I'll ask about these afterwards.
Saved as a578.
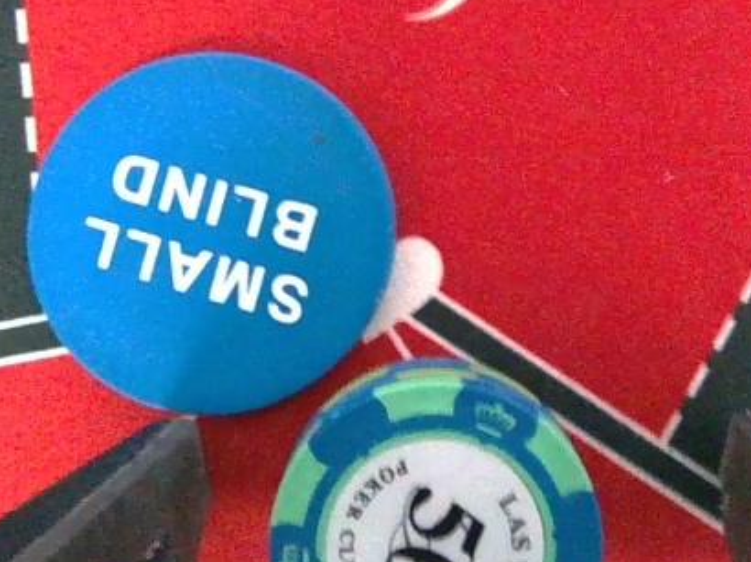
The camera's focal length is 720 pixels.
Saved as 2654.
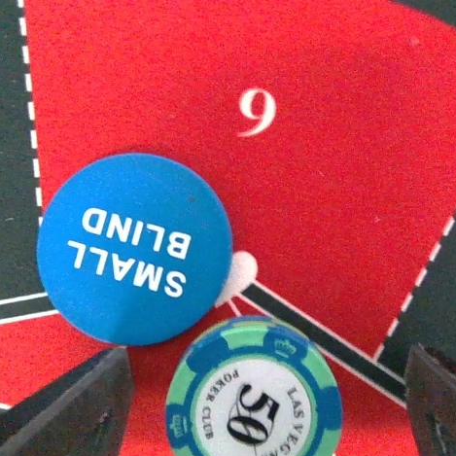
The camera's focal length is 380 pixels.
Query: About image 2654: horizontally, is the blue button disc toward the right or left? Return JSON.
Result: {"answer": "left"}
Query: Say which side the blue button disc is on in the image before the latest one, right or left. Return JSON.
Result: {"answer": "left"}
